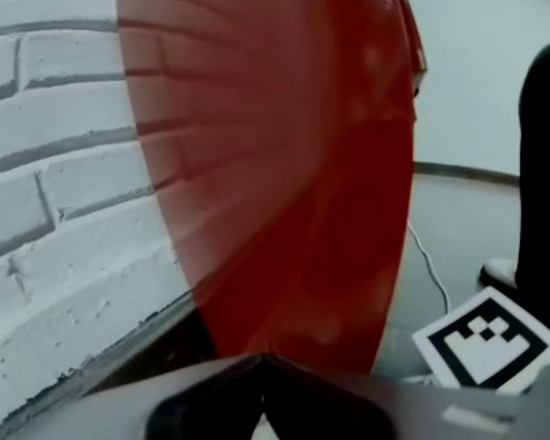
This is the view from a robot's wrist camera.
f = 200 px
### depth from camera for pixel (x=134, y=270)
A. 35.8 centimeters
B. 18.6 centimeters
B

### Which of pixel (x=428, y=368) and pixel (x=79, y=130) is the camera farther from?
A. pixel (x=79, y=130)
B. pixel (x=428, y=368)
B

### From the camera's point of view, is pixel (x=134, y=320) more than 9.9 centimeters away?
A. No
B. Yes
B

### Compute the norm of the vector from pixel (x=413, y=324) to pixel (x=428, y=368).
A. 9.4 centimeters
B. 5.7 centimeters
A

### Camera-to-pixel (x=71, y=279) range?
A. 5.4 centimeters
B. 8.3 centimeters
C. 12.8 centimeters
C

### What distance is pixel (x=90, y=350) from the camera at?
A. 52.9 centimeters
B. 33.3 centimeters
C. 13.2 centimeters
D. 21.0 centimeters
C

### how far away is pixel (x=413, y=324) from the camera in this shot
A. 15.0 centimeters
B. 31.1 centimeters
B

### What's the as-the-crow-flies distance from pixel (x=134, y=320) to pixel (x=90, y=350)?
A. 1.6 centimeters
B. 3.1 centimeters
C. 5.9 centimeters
C

